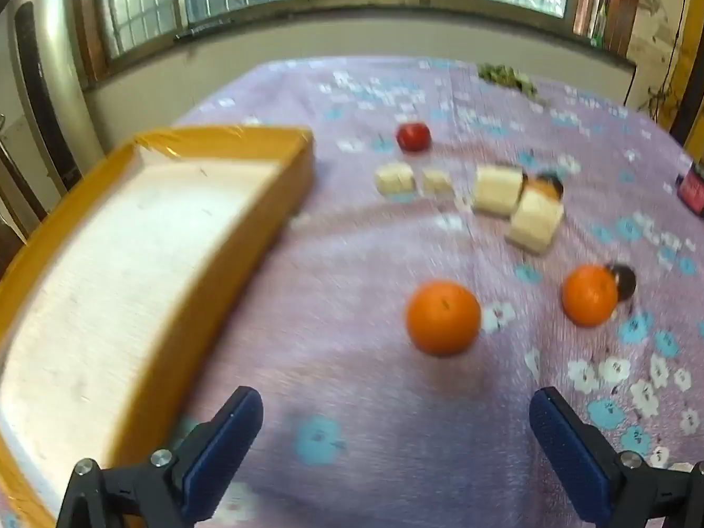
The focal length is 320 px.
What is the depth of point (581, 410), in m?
0.136
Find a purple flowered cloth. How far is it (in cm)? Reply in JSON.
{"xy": [395, 482], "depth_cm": 11.8}
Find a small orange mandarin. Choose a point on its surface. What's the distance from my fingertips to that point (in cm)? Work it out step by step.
Where the fingertips would meet: at (393, 379), depth ≈ 13.1 cm
Small orange mandarin: at (442, 313), depth ≈ 14.0 cm
Ahead = object depth − fingertip depth = 14.0 − 13.1 = 0.9 cm
Right of the fingertips ≈ 2.1 cm
Down from the fingertips ≈ -2.7 cm
Straight-line distance = √(ahead² + right² + down²) = √(0.9² + 2.1² + (-2.7)²) = 3.5 cm
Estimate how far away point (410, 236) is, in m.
0.204
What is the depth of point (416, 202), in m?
0.223
